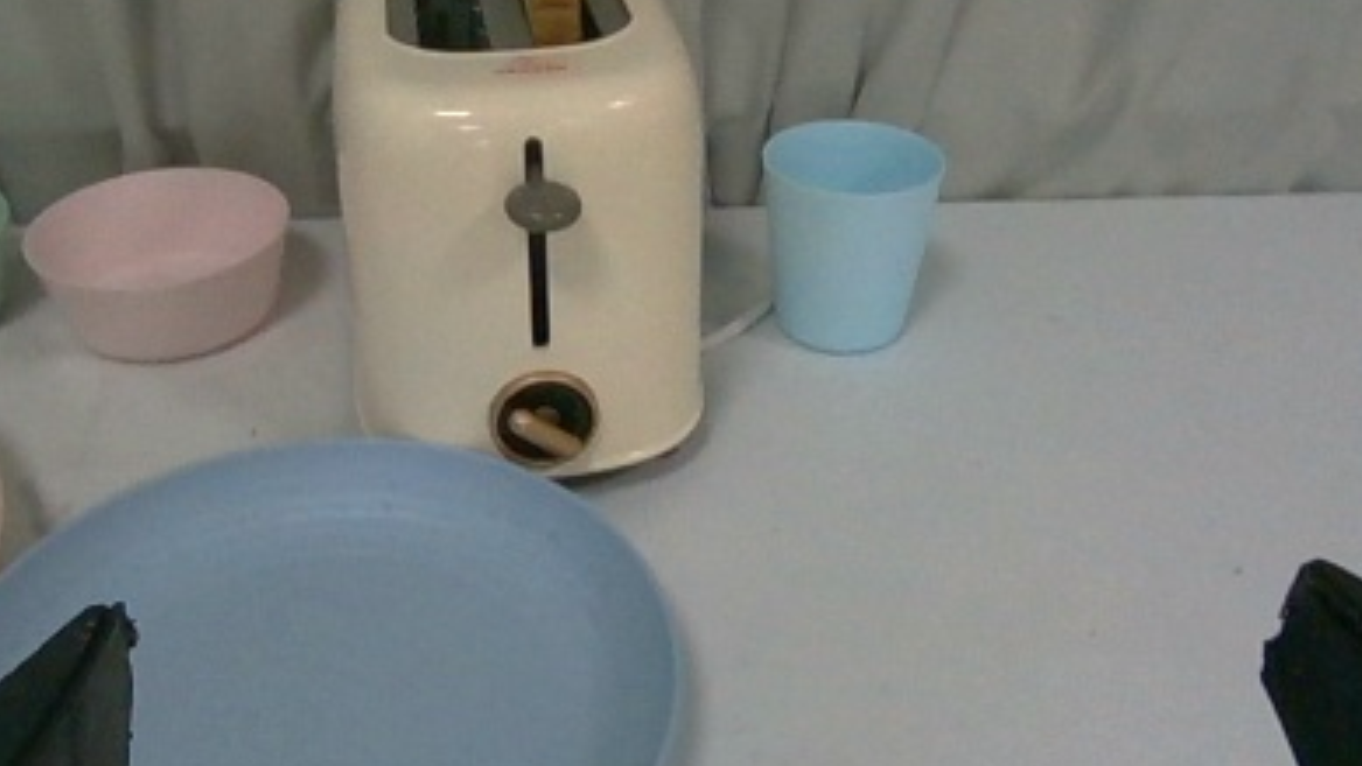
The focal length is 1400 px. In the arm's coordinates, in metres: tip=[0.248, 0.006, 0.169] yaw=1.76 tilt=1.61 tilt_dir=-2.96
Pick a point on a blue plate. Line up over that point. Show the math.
Blue plate: at (309, 704)
Where the gripper would land: below the image
Offset right in the image ≈ -0.085 m
Offset up in the image ≈ 0.251 m
Image right, in the arm's axes = (cos(yaw), sin(yaw)) = (cos(1.76), sin(1.76)) = (-0.188, 0.982)
Image up, in the arm's axes = (-sin(yaw), cos(yaw)) = (-0.982, -0.188)
Move = offset right × image right + offset up × image up = -0.085 × (-0.188, 0.982) + 0.251 × (-0.982, -0.188) = (-0.231, -0.131) m
New position = tip + move = (0.248, 0.006) + (-0.231, -0.131) = (0.017, -0.125) m
Length of the move = √((-0.231)² + (-0.131)²) = 0.266 m
Lined up before the move (within 0.02 m)? 0.266 ≥ 0.02, so no
